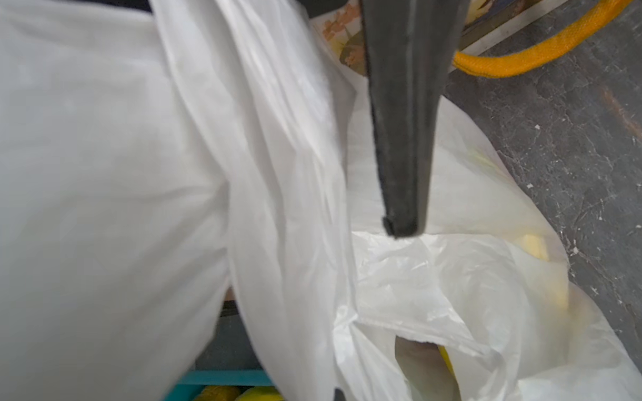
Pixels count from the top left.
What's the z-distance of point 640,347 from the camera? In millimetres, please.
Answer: 282
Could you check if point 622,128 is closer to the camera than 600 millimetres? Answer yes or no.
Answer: Yes.
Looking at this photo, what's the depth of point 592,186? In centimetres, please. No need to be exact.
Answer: 31
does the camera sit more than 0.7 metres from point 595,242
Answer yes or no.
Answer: No.
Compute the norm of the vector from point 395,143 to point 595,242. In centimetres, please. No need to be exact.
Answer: 33
